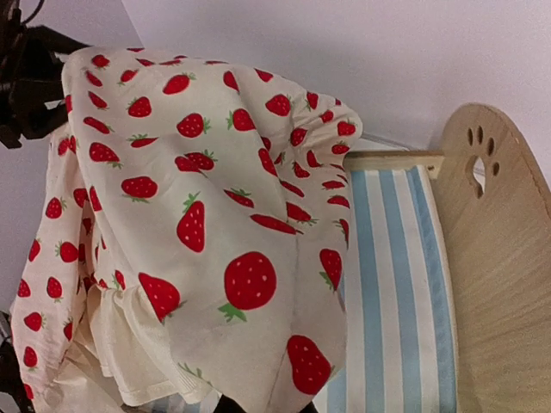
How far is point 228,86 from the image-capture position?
22.4 cm

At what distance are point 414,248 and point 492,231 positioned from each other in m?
0.100

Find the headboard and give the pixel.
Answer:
[504,258]

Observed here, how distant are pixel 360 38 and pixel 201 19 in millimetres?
321

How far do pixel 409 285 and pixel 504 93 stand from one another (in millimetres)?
341

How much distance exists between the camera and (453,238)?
0.318 meters

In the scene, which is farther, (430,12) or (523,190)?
(430,12)

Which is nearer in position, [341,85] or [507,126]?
[507,126]

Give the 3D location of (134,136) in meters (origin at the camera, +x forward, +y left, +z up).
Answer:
(0.194, 0.097, 0.051)

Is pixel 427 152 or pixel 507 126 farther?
pixel 427 152

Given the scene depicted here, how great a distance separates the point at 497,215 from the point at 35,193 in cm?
82.2

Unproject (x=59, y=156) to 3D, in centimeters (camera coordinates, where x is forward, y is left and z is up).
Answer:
(20.1, 17.4, 4.2)

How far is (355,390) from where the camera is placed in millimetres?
256

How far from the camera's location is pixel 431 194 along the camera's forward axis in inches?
14.01

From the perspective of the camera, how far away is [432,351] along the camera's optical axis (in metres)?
0.259

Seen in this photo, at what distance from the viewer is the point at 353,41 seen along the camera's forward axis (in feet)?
1.369

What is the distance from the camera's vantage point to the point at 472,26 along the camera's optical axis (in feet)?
0.956

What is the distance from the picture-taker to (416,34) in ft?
1.156

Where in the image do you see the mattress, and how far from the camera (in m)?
[387,284], 0.312 m
